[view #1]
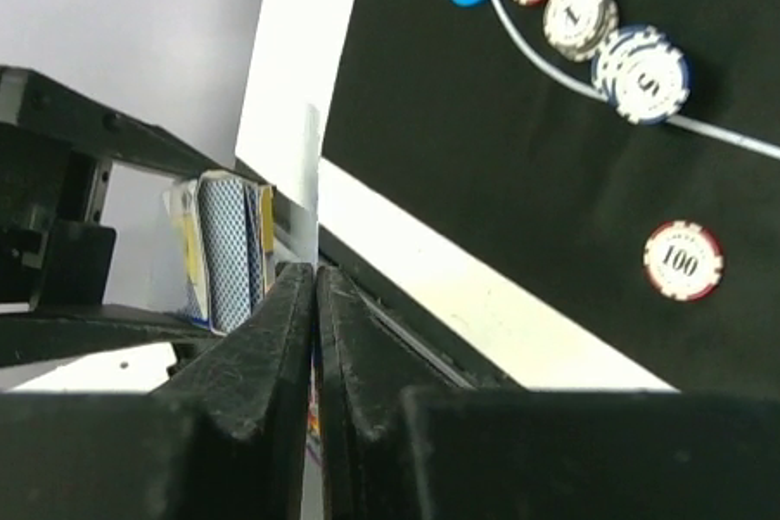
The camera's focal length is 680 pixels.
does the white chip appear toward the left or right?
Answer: right
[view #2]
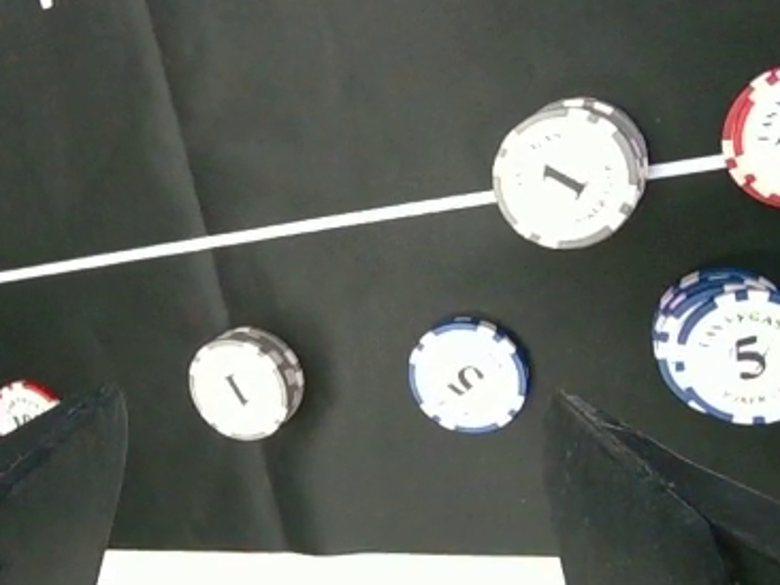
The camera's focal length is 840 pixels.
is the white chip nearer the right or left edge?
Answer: right
